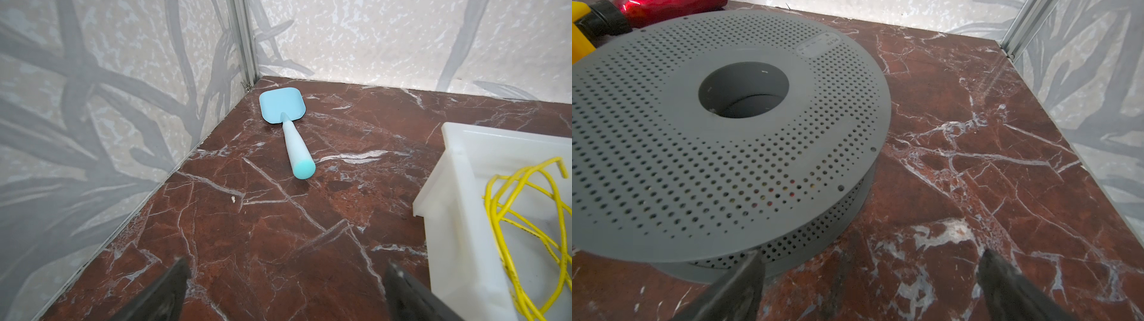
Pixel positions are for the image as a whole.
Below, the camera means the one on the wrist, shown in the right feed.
1. Which side would I find the gray perforated spool seen at (x=671, y=159) on relative to my fingers, left or right?
left
2. What forward distance along the approach axis separates the fingertips from the gray perforated spool seen at (x=671, y=159)? I need it in centimetres. Leave out the unit.
3
